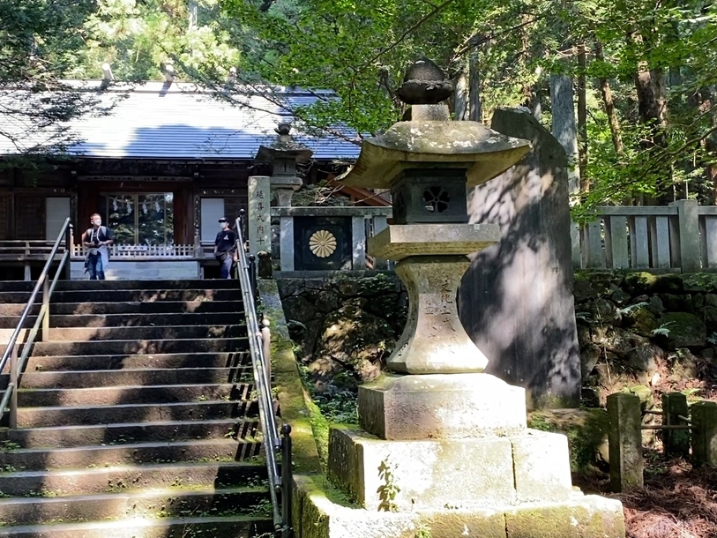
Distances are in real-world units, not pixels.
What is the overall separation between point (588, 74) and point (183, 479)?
6.39 metres

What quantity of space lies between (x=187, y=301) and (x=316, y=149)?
9.92 m

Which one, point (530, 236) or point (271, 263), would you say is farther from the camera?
point (271, 263)

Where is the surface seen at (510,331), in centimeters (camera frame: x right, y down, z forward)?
(149, 61, 695)

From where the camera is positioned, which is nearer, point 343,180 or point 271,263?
point 343,180

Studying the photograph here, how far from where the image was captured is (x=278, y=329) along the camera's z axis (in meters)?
7.54

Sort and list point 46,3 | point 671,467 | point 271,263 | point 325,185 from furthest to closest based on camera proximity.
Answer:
point 325,185 → point 46,3 → point 271,263 → point 671,467

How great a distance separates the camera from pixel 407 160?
411 centimetres

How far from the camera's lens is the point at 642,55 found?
7663 millimetres

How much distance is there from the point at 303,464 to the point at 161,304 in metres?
3.73

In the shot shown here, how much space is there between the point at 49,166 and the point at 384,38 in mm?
7681

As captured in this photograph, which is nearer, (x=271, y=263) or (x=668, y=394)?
(x=668, y=394)

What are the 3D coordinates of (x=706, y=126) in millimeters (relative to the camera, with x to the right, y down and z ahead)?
(4005, -1644, 8342)

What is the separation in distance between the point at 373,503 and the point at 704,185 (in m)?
15.8

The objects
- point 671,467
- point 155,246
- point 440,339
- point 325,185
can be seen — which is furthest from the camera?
point 155,246

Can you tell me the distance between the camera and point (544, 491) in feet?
13.0

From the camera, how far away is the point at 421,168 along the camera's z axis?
14.0 feet

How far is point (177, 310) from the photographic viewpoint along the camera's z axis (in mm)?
8138

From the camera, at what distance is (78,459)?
5.55 meters

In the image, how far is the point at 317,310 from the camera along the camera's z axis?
8.98 m

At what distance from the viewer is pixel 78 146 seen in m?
16.9

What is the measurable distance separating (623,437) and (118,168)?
49.6ft

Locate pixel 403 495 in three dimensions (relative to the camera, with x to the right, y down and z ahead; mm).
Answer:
(241, 1231, 3776)
